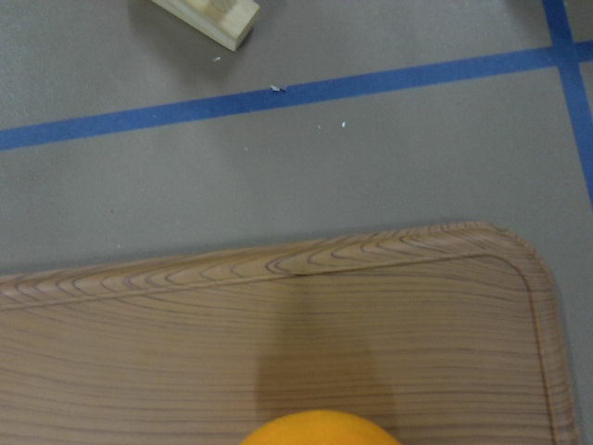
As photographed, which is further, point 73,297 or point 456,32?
point 456,32

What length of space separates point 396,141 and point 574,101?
8.4 cm

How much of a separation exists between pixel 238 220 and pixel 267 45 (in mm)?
84

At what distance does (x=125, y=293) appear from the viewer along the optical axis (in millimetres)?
177

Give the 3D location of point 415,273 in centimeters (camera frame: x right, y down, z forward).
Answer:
(4.9, 2.0, 17.6)

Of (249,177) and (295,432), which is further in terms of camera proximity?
(249,177)

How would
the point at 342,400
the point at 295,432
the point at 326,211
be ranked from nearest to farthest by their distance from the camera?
the point at 295,432 < the point at 342,400 < the point at 326,211

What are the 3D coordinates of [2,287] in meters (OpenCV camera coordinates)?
(-0.123, 0.027, 0.180)

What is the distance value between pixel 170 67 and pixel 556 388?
21.8 cm

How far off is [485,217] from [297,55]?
0.374 ft

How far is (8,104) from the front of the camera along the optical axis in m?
0.20

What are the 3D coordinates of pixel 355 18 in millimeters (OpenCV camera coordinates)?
(28, -98, 204)

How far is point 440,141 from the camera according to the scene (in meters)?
0.20

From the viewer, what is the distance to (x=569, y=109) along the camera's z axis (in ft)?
0.64

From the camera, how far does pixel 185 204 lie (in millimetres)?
196

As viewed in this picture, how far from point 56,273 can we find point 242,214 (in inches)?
3.23

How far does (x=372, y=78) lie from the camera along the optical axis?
20.0 centimetres

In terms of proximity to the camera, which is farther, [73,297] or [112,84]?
[112,84]

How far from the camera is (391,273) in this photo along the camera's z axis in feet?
0.58

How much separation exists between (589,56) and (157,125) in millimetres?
204

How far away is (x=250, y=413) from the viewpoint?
17.1cm

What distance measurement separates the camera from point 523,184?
0.19 metres

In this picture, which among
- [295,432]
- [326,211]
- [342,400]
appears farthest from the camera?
[326,211]
